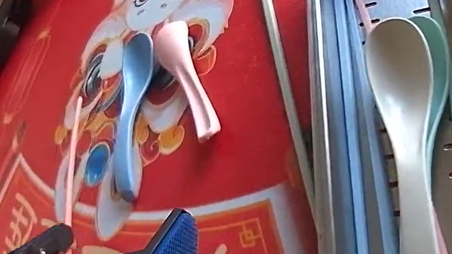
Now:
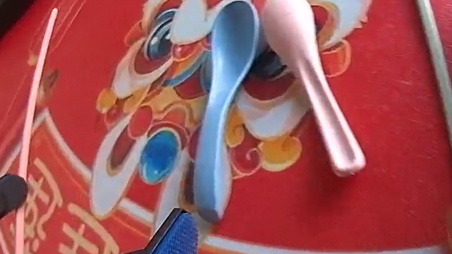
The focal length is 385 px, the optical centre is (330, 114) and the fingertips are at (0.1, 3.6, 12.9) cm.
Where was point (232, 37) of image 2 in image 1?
[136, 63]
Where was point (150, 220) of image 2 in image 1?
[94, 213]
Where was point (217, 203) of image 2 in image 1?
[132, 186]
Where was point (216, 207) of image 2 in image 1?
[132, 190]
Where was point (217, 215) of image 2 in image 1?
[133, 196]
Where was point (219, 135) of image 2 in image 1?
[129, 135]
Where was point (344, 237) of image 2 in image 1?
[214, 191]
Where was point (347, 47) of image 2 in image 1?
[214, 50]
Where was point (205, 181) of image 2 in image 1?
[122, 172]
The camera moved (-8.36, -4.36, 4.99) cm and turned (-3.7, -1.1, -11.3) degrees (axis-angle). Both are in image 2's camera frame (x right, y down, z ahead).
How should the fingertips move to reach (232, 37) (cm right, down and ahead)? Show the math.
Match in image 1: (136, 63)
Lens distortion: too large to triangulate
Depth by eye ≈ 24.9 cm
Right of the camera ≈ -6.6 cm
Down from the camera ≈ -5.1 cm
From the fingertips = (right, down, depth) - fingertips = (-6.6, -5.1, 24.9) - (0.1, 3.6, 12.9) = (-6.7, -8.7, 12.0) cm
Between the fingers? no
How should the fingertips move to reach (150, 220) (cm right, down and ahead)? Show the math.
Match in image 1: (94, 213)
Lens distortion: large, but it has little effect on this depth
With the camera's turn undone = (94, 213) rotated by (3.7, 1.1, 11.3) degrees = (94, 140)
Parallax in y = 140 - 220 = -80 px
Pixels from centre = 140 - 114 = 26 px
Depth = (focal length × move down - pixels from centre × move ahead) / parallax = (385 × (-4.36) - 26 × 4.99) / (-80) = (-1678.6 - 129.74) / (-80) = -1808.34 / (-80) = 22.6 cm
Right of the camera ≈ -11.7 cm
Down from the camera ≈ 7.0 cm
From the fingertips = (right, down, depth) - fingertips = (-11.7, 7.0, 22.6) - (0.1, 3.6, 12.9) = (-11.8, 3.4, 9.7) cm
Between the fingers? no
